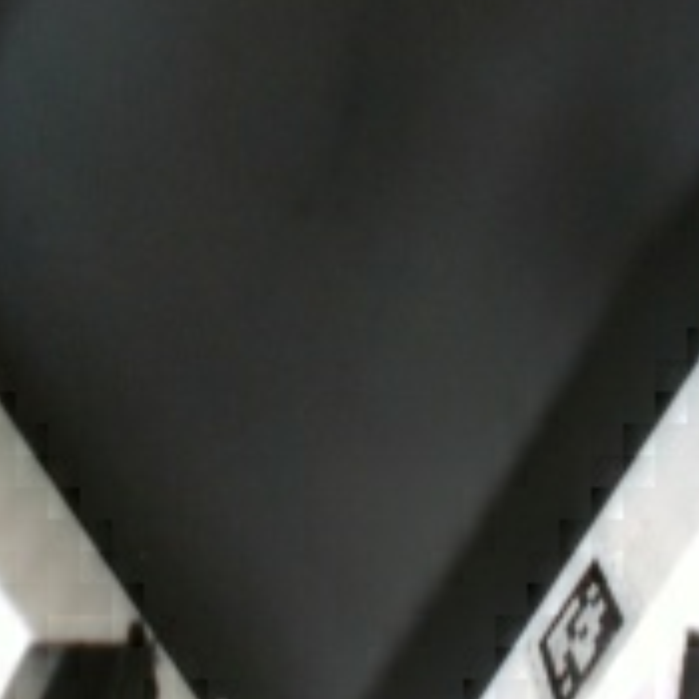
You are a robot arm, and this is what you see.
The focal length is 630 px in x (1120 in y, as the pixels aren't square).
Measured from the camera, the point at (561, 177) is 16 centimetres away.
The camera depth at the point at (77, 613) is 16 centimetres.
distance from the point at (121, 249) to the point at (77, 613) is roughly 5 centimetres
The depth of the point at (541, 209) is 16 centimetres.
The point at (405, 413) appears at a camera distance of 17 centimetres.
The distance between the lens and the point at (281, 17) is 15 centimetres.
